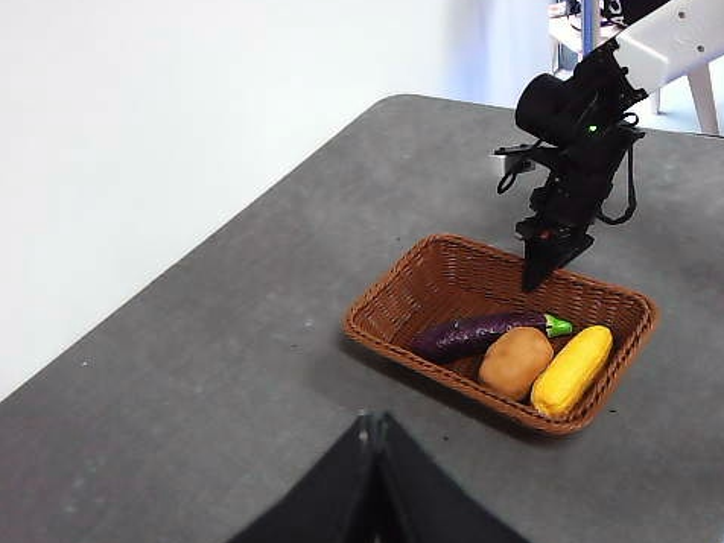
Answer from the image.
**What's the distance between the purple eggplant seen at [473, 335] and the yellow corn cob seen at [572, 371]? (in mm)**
approx. 115 mm

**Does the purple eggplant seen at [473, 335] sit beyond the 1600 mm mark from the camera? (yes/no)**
no

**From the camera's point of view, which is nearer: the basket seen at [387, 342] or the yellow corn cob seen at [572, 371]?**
the yellow corn cob

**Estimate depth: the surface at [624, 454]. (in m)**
approx. 0.621 m

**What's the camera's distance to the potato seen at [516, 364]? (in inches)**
approx. 26.2 in

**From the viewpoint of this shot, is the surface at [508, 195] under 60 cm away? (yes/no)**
no

